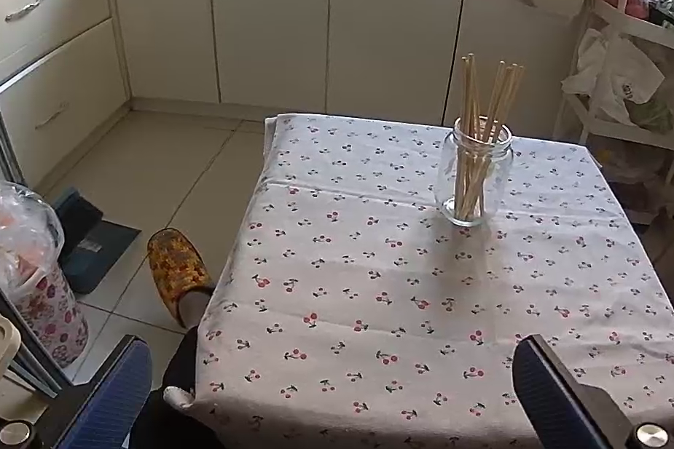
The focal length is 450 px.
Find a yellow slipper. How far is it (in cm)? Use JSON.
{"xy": [177, 263], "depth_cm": 87.2}
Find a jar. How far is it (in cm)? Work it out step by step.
Location: (472, 169)
Edge pixels: (437, 169), (507, 179)
Size in the image = √((507 - 437)² + (179 - 169)²) = 71 px
True size ≈ 8.3 cm
Distance from the camera = focal length · true size / size in the image = 450 · 8.3 / 71 = 52.6 cm
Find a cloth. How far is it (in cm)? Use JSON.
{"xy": [363, 326], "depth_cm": 41.5}
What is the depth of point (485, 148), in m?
0.456
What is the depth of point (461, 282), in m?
0.463
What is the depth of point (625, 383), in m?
0.351
